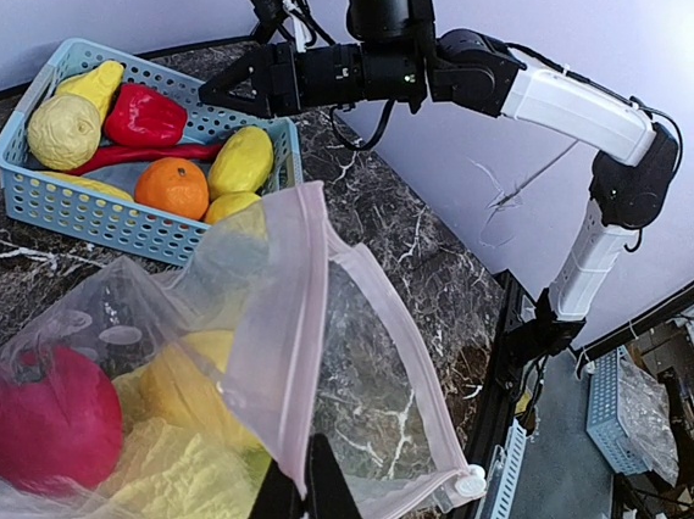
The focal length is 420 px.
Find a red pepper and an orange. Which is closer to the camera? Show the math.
Red pepper: at (146, 118), depth ≈ 41.4 cm
Orange: at (173, 185), depth ≈ 37.5 cm
Comparison: 37.5 < 41.4
Closer to the camera: orange
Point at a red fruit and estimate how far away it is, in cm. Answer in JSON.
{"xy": [45, 419], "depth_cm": 18.9}
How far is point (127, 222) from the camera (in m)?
0.34
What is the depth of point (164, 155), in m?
0.45
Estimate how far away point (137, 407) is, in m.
0.25
